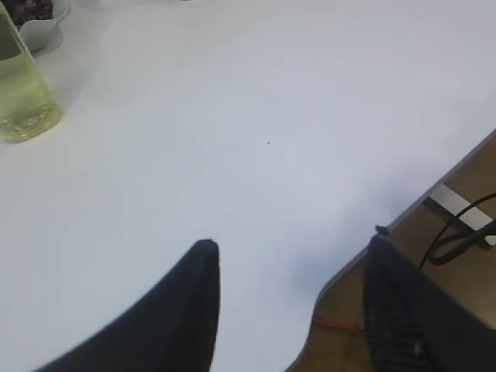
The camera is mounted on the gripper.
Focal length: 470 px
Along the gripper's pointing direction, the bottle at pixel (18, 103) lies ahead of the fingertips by 31.6 centimetres.
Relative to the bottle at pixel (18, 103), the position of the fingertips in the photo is lower.
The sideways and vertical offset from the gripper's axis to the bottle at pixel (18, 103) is 24.8 centimetres to the left and 4.5 centimetres down.
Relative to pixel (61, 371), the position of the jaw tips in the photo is higher.
